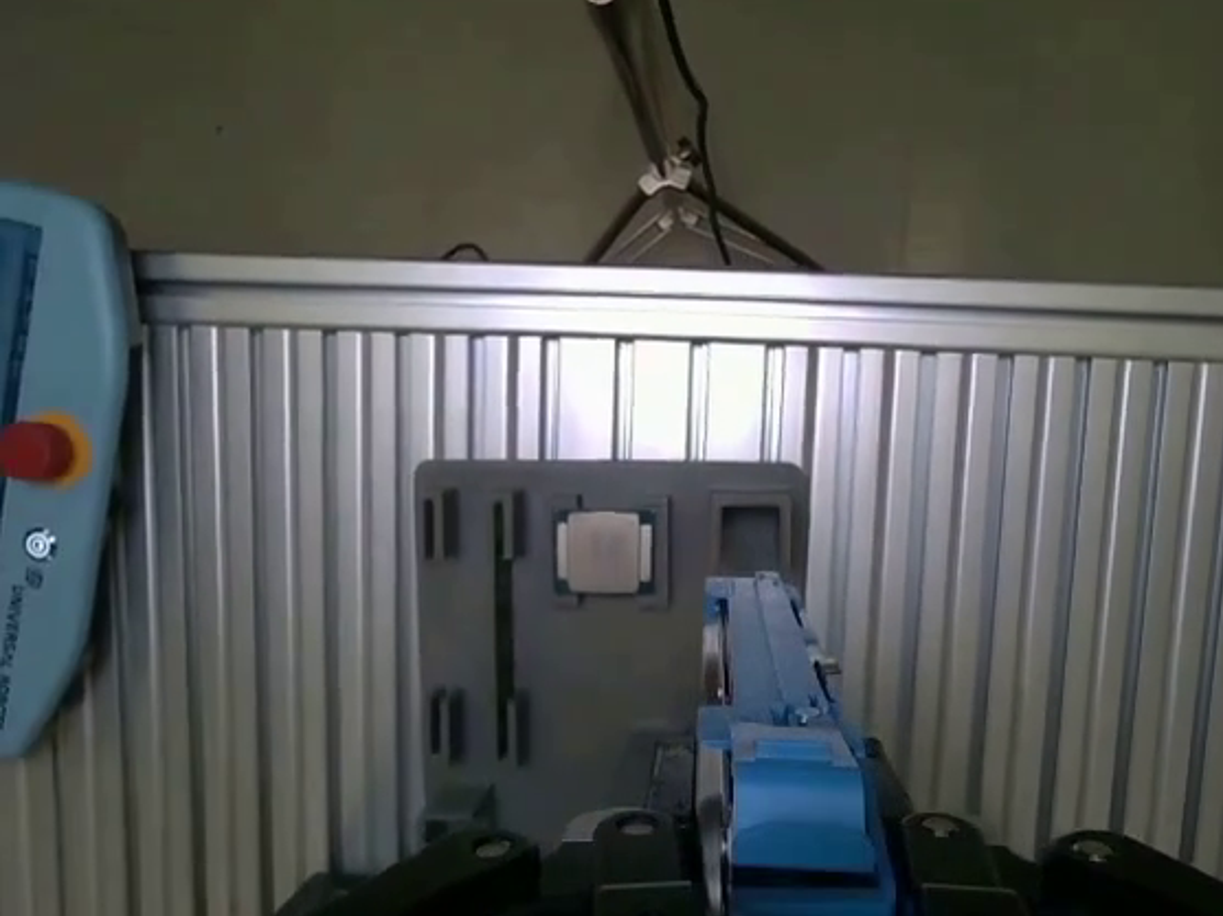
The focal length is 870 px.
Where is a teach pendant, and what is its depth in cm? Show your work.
Position in the image: (45, 490)
Edges: (70, 196), (70, 686)
Size in pixels = 686 - 196 = 490 px
Actual size: about 25.0 cm
Depth = focal length * actual size / size in pixels = 870 * 25.0 / 490 = 44.4 cm
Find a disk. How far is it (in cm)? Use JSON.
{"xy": [767, 668], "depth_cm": 17.6}
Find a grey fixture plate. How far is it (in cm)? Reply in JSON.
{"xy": [473, 646], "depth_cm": 46.8}
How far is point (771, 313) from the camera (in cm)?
45.2
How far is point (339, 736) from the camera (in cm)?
48.5
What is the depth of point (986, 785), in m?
0.470
